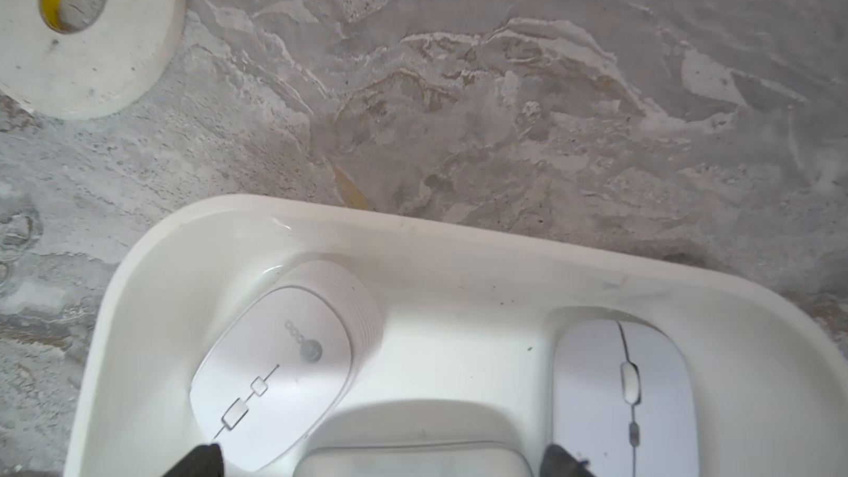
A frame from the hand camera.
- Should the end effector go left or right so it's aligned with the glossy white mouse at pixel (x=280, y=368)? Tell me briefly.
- To reach the glossy white mouse at pixel (x=280, y=368), the hand has to go left.
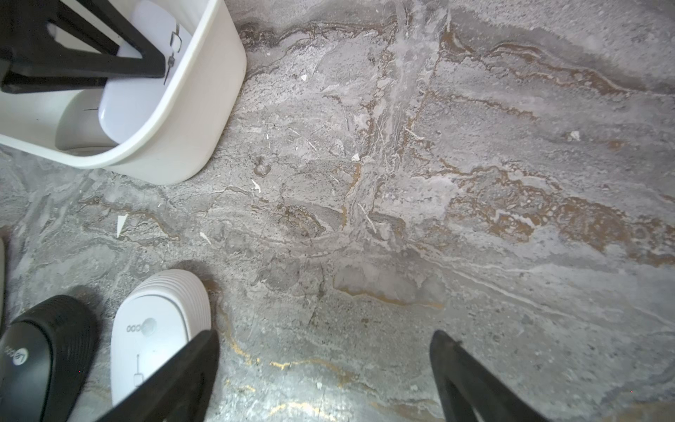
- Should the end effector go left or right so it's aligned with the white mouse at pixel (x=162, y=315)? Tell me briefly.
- To reach the white mouse at pixel (x=162, y=315), the hand has to go left.
